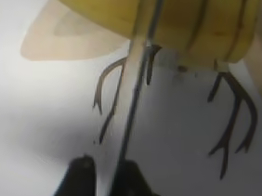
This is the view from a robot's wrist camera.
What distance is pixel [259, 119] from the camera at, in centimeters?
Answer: 19.4 centimeters
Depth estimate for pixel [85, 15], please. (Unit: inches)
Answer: 6.8 inches
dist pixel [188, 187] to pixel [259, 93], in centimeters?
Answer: 4.9 centimeters
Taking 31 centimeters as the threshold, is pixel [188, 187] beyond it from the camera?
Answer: no
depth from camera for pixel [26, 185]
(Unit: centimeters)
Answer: 20.1 centimeters
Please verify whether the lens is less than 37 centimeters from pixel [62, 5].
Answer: yes
